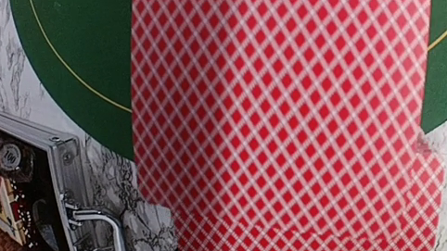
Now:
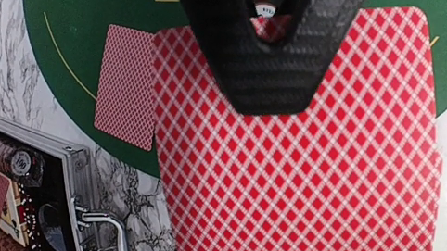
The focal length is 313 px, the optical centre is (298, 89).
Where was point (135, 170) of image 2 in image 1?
[128, 161]
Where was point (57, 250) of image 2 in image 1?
[54, 249]
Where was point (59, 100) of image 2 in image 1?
[46, 86]
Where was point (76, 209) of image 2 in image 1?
[66, 207]
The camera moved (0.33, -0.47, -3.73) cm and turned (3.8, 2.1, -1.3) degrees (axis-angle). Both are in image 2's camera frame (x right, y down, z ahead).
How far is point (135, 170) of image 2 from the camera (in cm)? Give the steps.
Same point in image 1: (128, 161)
Lens distortion: too large to triangulate
Depth ≈ 22.7 cm
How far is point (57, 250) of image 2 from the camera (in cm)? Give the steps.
Same point in image 1: (54, 249)
Lens distortion: too large to triangulate
Depth ≈ 23.8 cm
